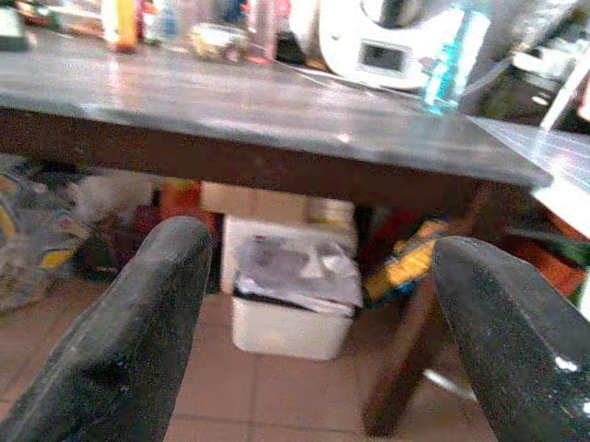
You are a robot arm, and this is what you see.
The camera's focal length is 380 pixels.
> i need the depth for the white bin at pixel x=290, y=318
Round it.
93 cm
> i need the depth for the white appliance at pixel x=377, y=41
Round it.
81 cm
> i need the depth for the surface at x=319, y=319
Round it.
93 cm
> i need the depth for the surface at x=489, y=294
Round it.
8 cm
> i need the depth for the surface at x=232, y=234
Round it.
105 cm
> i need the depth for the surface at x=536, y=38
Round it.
87 cm
